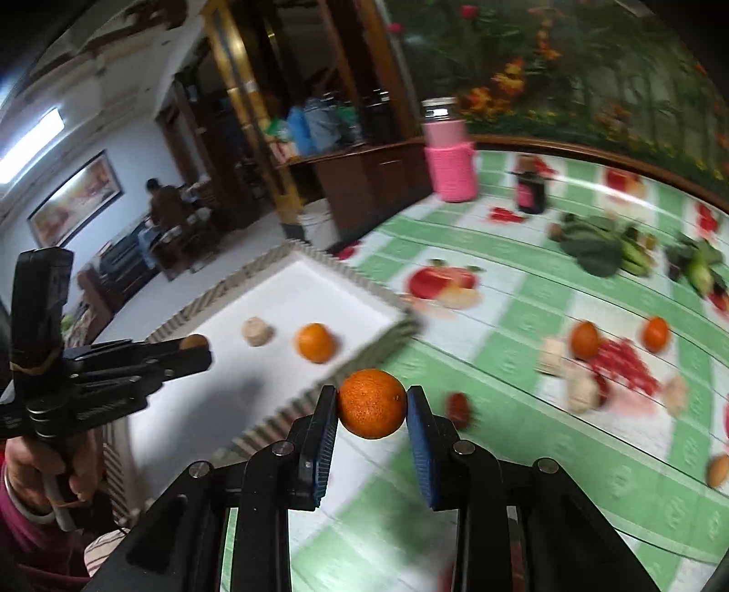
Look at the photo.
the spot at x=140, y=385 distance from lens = 11.6 cm
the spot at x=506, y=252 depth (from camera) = 30.4 cm
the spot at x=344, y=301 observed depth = 30.0 cm
